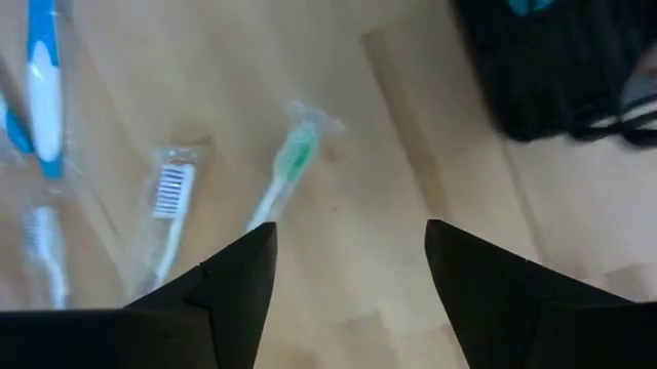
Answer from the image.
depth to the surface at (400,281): 18 cm
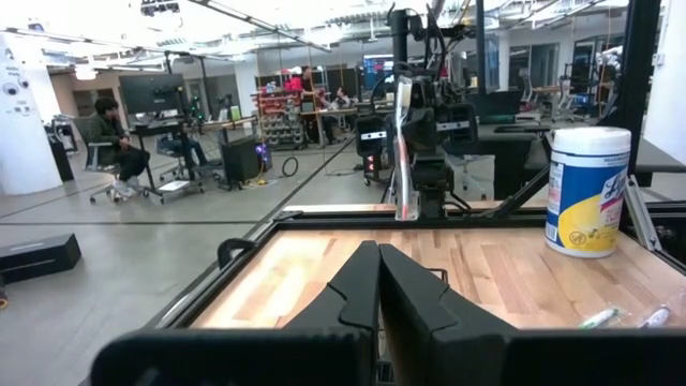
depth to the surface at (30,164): 369 cm
